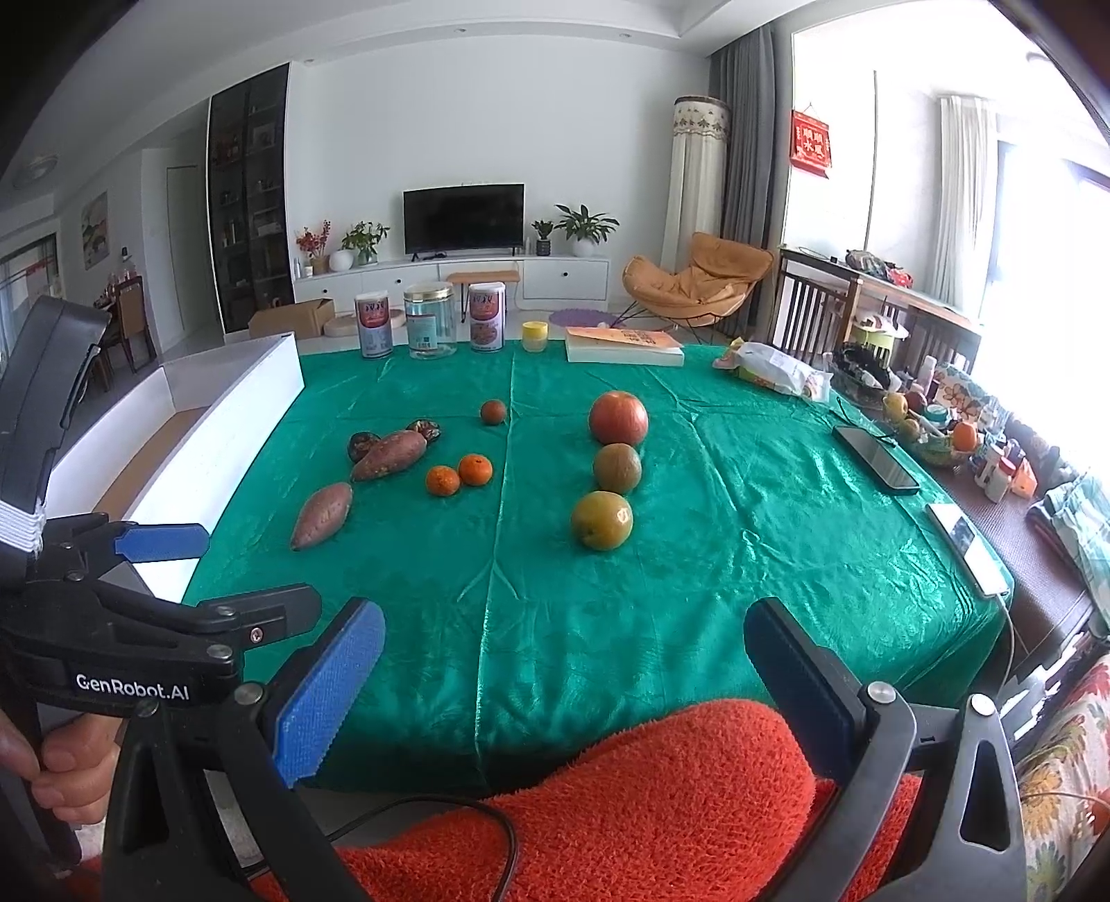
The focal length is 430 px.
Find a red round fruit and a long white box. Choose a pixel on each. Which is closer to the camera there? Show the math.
Red round fruit: pixel (618, 417), depth ≈ 45.3 cm
Long white box: pixel (229, 389), depth ≈ 38.5 cm
Depths: 38.5 < 45.3
Answer: long white box
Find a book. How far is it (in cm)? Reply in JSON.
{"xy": [625, 344], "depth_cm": 70.6}
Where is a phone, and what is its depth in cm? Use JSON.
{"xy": [878, 458], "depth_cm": 47.6}
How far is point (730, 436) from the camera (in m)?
0.516
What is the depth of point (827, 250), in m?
2.076
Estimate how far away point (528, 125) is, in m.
2.197
